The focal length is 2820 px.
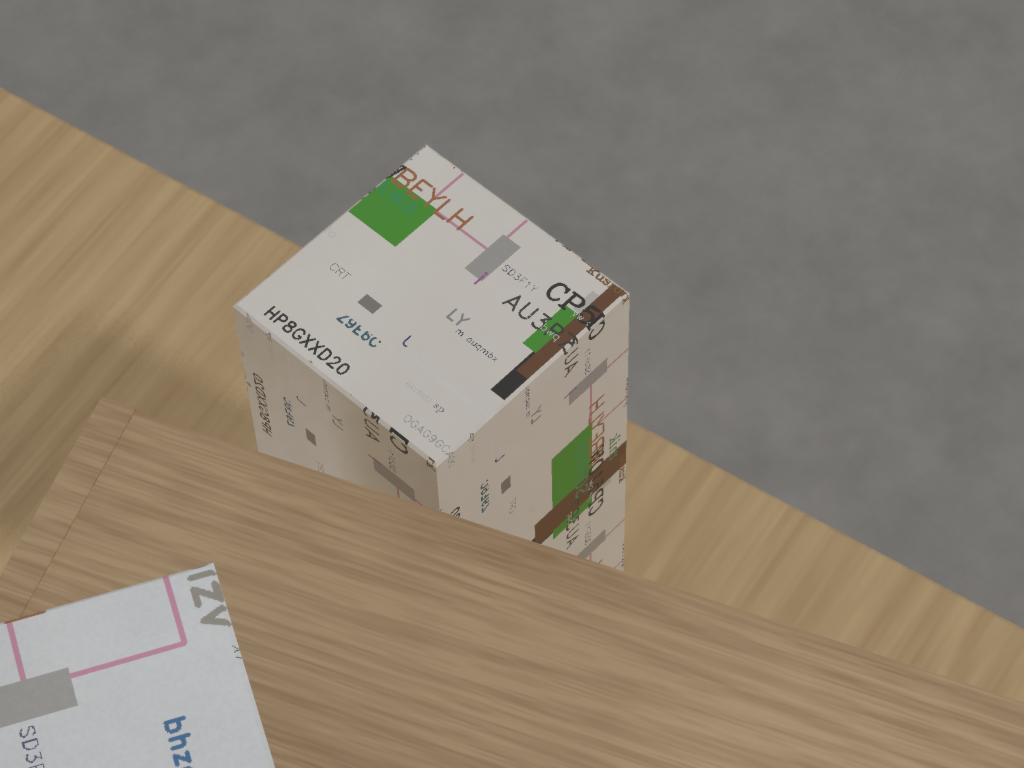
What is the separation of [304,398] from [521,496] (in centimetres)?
6.0

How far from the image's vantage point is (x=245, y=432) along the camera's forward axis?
877mm

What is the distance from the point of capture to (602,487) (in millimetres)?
735

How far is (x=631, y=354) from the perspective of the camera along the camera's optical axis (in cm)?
195.9

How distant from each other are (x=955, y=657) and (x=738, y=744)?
1.146 ft

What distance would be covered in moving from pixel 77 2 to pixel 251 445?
1.338 metres

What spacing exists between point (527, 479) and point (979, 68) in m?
1.466

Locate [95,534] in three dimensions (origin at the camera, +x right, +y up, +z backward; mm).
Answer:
(-76, -28, -517)

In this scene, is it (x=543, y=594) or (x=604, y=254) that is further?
(x=604, y=254)

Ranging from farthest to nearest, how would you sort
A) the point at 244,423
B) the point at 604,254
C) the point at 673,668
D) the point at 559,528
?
the point at 604,254 → the point at 244,423 → the point at 559,528 → the point at 673,668

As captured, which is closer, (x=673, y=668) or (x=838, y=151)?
(x=673, y=668)

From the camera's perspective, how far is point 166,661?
1.392 feet

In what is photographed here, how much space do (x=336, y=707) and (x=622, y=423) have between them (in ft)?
0.772

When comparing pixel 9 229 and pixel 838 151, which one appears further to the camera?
pixel 838 151

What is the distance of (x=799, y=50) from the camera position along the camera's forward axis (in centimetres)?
210.9

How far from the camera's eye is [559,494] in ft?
2.346

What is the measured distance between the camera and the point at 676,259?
200.4 cm

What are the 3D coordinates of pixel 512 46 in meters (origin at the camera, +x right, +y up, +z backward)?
(0.000, 0.253, -2.117)

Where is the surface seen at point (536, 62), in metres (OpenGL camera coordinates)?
(0.018, 0.240, -2.108)

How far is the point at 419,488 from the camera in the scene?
26.15 inches

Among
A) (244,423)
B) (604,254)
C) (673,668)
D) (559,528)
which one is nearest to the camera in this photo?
(673,668)

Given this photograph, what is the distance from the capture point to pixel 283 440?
2.329ft

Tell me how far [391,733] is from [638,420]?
1439 millimetres
